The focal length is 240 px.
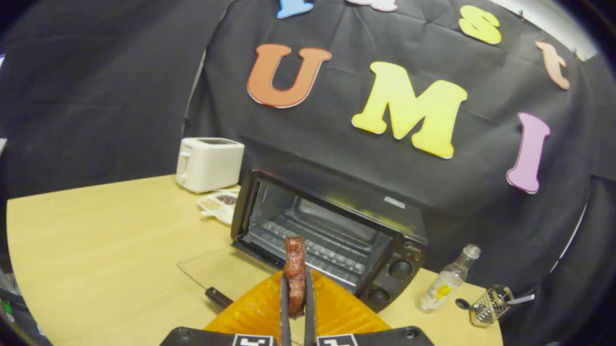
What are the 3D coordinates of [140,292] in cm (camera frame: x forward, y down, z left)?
(24.1, 21.2, 26.1)

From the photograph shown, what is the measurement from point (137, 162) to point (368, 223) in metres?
0.954

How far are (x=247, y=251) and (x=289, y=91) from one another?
2.082 ft

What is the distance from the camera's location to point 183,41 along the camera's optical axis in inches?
28.09

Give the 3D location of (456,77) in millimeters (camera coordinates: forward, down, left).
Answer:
(618, -383, -525)

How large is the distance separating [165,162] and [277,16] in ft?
2.792

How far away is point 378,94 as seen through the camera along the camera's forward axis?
0.717 metres

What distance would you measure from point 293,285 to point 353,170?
2.189 ft

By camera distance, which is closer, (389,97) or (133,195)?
(133,195)

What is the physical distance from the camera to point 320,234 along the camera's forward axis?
55.5 centimetres

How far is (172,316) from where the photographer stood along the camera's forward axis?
227mm

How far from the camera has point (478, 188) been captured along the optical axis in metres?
0.600

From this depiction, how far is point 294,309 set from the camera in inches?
3.89

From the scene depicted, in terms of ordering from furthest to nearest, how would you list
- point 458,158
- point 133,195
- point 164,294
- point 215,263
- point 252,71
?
point 252,71 > point 458,158 > point 133,195 > point 215,263 > point 164,294

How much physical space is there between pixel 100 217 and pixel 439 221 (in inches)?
37.90

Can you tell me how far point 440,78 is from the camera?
64.0 cm

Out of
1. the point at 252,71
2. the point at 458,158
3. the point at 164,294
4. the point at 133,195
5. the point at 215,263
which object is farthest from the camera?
the point at 252,71

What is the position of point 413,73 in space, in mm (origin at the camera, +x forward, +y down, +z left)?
(673, -395, -371)

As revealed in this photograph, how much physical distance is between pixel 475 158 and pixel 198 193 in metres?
0.899

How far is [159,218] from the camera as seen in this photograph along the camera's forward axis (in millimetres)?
462

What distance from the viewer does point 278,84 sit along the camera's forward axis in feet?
2.583

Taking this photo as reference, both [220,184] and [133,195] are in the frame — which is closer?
[133,195]
